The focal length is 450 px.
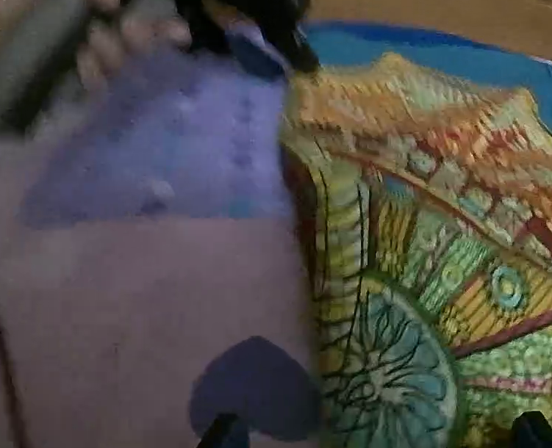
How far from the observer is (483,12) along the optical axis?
1.261ft

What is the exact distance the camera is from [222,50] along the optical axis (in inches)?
11.45

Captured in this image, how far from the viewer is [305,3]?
0.241m

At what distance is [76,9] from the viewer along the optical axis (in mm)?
163
